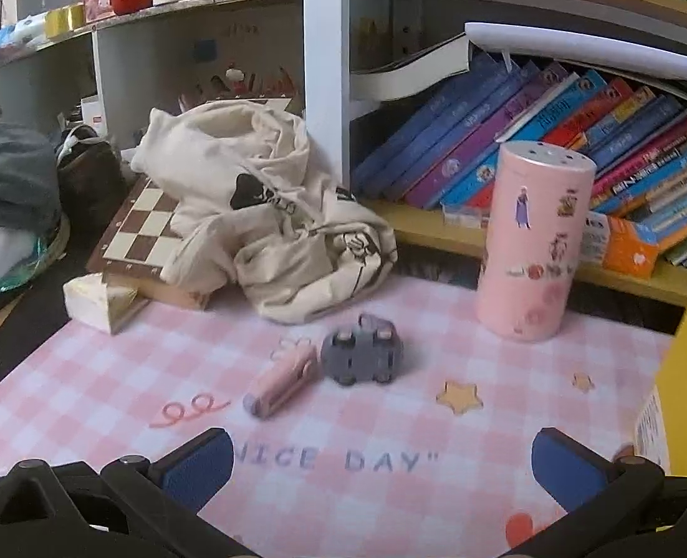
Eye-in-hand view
| the pink gingham mat at x=396, y=505 range from camera (m) | 0.259 |
| viewer distance to the point at x=327, y=398 (m) | 0.341 |
| the point at x=321, y=298 / the pink gingham mat at x=396, y=505 distance (m) | 0.211 |
